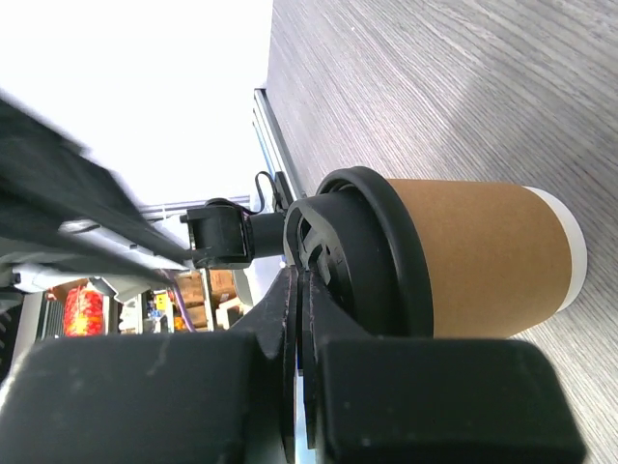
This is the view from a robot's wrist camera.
Estimate depth: pixel (577, 236).

Relative to the camera, pixel (577, 236) sits at a depth of 14.5 cm.

How far away does pixel (532, 126) sit from the point where this was shot?

Pixel (532, 126) lies at roughly 16.3 cm from the camera.

Roughly how much farther back than pixel (500, 328) is pixel (181, 86)?

The extra depth of pixel (181, 86) over pixel (500, 328) is 53.2 cm.

